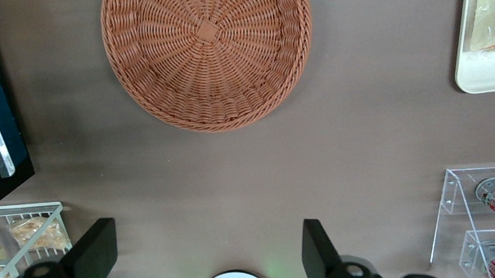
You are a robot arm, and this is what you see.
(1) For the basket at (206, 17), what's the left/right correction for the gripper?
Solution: left 2.9 cm
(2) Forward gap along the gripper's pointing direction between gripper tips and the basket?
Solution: 33.6 cm
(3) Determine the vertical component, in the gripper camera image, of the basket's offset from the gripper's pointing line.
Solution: up 15.4 cm
